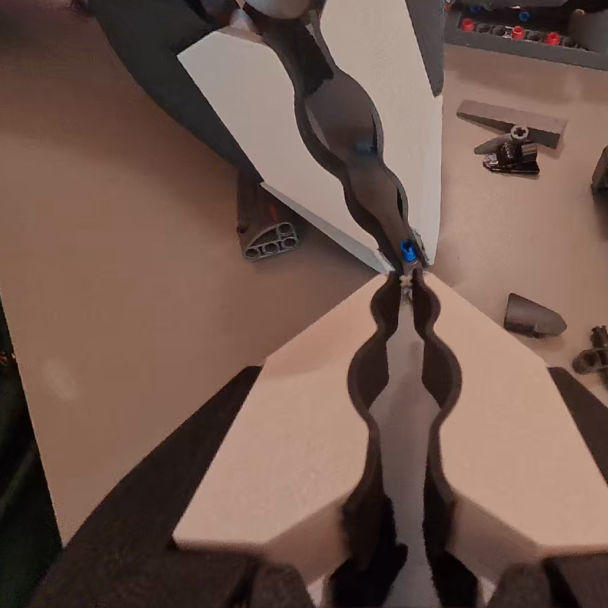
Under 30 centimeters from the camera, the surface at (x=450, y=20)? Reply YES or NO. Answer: YES.
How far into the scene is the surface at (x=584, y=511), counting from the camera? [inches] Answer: 2.3 inches.
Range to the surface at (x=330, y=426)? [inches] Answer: 3.2 inches.
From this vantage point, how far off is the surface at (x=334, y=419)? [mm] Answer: 82 millimeters.
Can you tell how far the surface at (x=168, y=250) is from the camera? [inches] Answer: 9.1 inches.
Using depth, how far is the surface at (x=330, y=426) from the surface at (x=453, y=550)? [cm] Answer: 2.8 centimeters.
